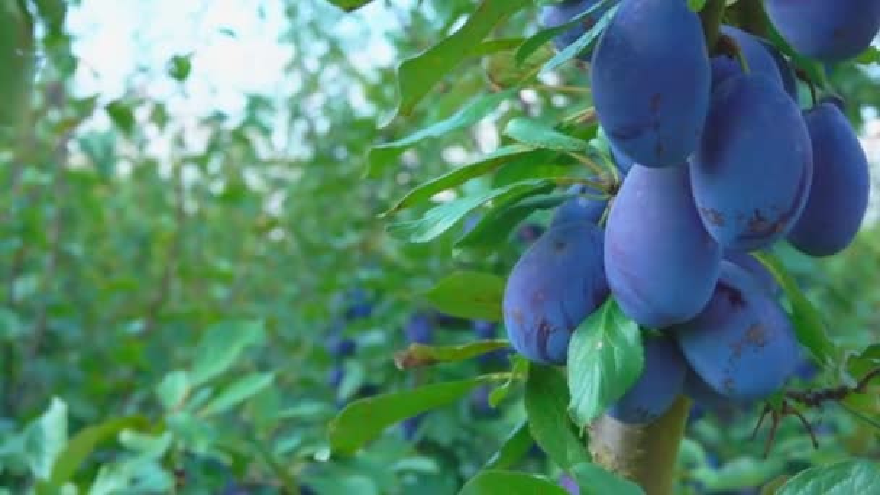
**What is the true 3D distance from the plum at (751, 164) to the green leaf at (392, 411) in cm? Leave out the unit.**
16.7

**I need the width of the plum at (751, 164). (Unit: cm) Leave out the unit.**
3.4

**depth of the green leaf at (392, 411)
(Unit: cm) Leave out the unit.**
57.3

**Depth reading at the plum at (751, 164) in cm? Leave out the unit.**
47.2

